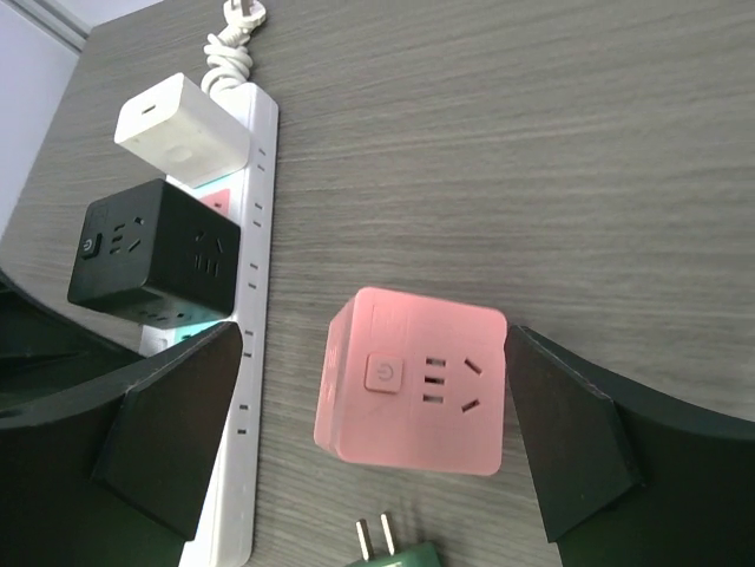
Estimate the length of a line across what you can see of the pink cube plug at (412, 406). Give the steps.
Physical size ≈ 5.8 cm
Edges: (405, 468), (426, 297)
Size in pixels = √((426 − 405)² + (468 − 297)²) = 172 px
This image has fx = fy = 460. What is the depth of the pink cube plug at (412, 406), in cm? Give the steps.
Depth = focal length × physical size ÷ size in pixels = 460 × 5.8 ÷ 172 = 15.5 cm
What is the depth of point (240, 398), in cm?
25.3
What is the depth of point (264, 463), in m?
0.255
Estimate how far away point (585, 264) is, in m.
0.209
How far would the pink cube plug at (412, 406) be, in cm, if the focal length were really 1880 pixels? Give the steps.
Depth = focal length × physical size ÷ size in pixels = 1880 × 5.8 ÷ 172 = 63.4 cm
